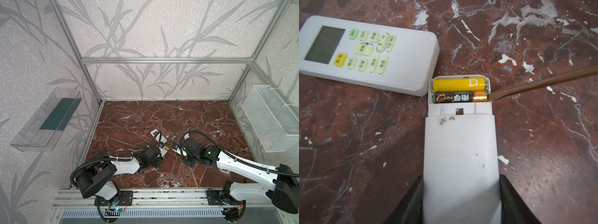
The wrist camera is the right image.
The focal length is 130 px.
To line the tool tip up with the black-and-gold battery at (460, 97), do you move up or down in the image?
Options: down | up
up

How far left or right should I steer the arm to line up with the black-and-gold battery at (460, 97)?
left 2 mm

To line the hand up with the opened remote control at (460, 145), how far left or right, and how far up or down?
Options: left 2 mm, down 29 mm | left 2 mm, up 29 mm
left 2 mm, up 29 mm

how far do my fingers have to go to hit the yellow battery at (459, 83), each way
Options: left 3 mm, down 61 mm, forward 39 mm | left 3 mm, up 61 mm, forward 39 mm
left 3 mm, up 61 mm, forward 39 mm

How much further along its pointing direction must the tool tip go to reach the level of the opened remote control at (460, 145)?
7 mm

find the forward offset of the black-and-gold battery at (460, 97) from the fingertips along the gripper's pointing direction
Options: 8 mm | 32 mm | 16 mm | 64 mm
32 mm

